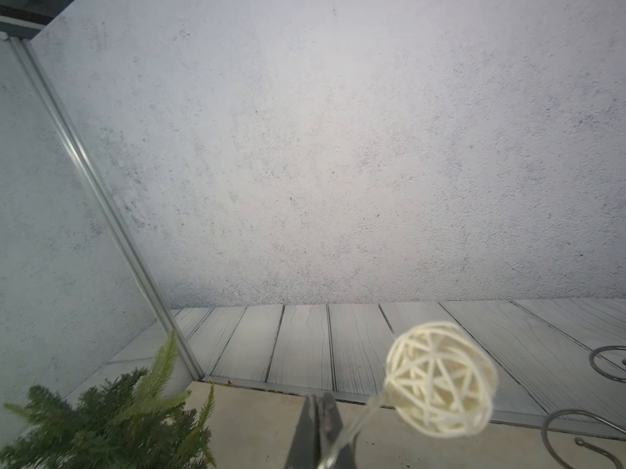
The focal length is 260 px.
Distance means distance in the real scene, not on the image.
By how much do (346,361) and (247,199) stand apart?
17.02 inches

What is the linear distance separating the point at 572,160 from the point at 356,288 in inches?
15.92

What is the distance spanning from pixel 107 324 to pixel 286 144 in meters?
0.655

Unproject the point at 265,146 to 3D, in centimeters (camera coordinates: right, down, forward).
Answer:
(-9.5, -16.4, 54.5)

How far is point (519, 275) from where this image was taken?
432 millimetres

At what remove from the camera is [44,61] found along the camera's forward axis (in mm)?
695

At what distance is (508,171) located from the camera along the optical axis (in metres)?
0.389

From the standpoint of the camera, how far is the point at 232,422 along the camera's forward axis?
67.6 cm

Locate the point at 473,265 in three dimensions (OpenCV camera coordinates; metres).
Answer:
(0.287, 0.053, 0.458)

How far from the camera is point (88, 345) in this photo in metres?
0.659

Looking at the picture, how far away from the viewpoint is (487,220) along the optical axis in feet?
1.389

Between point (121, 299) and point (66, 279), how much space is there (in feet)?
0.451

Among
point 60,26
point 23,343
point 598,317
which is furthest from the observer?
point 60,26

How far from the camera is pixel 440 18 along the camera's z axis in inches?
14.24

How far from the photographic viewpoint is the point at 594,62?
1.039 ft

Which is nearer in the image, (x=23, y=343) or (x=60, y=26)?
(x=23, y=343)

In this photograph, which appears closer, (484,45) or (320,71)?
(484,45)

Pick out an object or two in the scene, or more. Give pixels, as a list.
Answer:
- white ball [439, 379]
